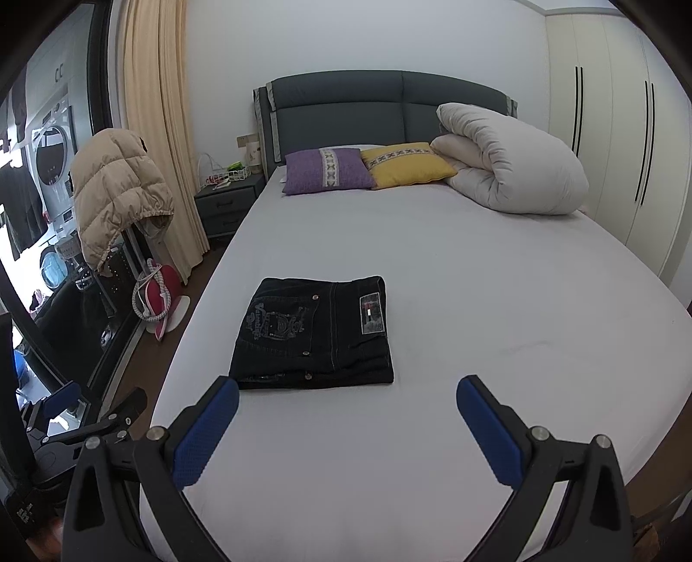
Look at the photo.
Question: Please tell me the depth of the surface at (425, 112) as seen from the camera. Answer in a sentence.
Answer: The surface at (425, 112) lies at roughly 5.2 feet from the camera.

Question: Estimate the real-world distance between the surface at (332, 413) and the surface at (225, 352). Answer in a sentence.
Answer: The distance separating the surface at (332, 413) and the surface at (225, 352) is roughly 0.7 feet.

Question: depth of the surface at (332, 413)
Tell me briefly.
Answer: The surface at (332, 413) is at a depth of 1.1 feet.

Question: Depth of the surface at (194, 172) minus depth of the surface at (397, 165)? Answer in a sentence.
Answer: The surface at (194, 172) is farther from the camera than the surface at (397, 165) by 1.5 feet.

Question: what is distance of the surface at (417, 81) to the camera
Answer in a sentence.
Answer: The image puts the surface at (417, 81) at a depth of 4.6 feet.

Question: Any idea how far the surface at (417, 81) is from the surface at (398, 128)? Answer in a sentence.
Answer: Measured in 3D, the distance from the surface at (417, 81) to the surface at (398, 128) is 1.4 feet.

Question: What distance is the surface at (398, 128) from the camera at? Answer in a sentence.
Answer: Relative to the camera, the surface at (398, 128) sits at a depth of 5.5 feet.

